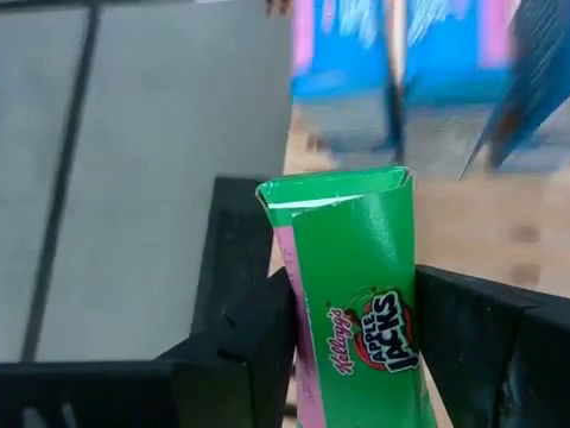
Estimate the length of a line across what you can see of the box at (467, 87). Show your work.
Actual size ~ 3.9 cm
Endpoints: (402, 84), (507, 90)
Size in the image = sqrt((507 - 402)**2 + (90 - 84)**2) = 105 px
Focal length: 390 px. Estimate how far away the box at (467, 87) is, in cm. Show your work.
Distance from the camera = focal length * actual size / size in the image = 390 * 3.9 / 105 = 14.5 cm
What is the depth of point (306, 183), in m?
0.089
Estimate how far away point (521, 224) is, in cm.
24.4
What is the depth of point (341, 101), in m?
0.165
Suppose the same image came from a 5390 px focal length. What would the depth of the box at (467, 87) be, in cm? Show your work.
Distance from the camera = focal length * actual size / size in the image = 5390 * 3.9 / 105 = 200.2 cm
